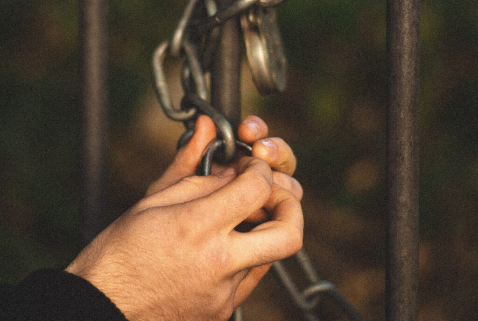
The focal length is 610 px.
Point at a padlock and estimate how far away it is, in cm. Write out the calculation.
Location: (264, 48)
Endpoints: (256, 5), (272, 93)
Size in pixels = sqrt((272 - 256)**2 + (93 - 5)**2) = 89 px
Real size ~ 6.5 cm
Depth = focal length * real size / size in pixels = 610 * 6.5 / 89 = 44.6 cm
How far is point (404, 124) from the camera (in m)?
0.403
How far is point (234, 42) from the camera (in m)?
0.453
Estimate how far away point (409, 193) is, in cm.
40.6
